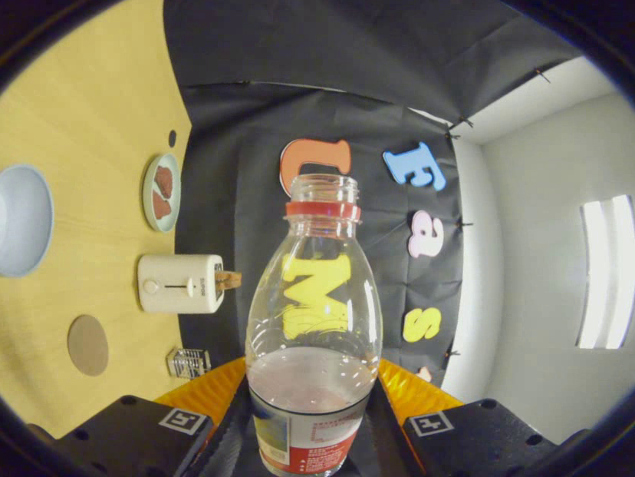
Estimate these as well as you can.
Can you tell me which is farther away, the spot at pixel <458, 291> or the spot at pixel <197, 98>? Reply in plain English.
The spot at pixel <458, 291>, I'd say.
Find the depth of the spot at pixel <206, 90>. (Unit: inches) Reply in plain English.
Somewhere near 30.0 inches.
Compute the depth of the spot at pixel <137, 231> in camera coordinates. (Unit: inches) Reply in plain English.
Its depth is about 16.7 inches.
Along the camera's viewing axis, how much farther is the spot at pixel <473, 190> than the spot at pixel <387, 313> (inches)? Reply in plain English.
About 18.7 inches further away.
